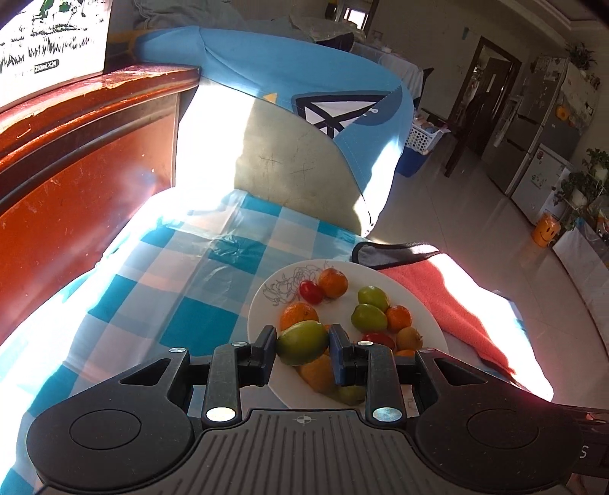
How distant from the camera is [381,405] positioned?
0.209 ft

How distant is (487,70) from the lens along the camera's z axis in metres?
3.117

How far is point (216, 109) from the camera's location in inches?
13.15

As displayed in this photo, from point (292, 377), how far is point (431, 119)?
2.096 m

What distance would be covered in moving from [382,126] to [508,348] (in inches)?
12.81

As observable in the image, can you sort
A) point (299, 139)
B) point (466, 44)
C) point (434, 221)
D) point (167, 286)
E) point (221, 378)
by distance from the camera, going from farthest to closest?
point (466, 44)
point (434, 221)
point (299, 139)
point (167, 286)
point (221, 378)

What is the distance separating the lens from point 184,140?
36.8 cm

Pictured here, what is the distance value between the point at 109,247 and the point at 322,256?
10.33 inches

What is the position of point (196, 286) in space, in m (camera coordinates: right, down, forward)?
(-0.106, 0.022, 0.264)

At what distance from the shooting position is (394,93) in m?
0.289

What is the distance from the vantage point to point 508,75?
2858mm

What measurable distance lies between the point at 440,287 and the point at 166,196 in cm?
38.5

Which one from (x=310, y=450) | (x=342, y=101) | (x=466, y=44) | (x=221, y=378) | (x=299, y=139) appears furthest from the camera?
(x=466, y=44)

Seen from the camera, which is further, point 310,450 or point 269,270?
point 269,270

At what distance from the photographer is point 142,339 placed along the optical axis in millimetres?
205

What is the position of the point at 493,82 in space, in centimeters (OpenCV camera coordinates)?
(308.1, -296.6, 317.0)

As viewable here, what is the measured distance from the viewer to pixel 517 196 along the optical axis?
221.2 cm

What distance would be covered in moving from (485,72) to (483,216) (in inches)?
142.23

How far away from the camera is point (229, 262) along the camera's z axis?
0.982 feet

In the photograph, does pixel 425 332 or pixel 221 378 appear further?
pixel 425 332

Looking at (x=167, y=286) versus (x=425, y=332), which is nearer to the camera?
(x=167, y=286)

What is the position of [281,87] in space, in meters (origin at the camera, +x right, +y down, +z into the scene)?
(-0.029, -0.217, 0.301)

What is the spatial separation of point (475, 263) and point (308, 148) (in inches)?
45.51
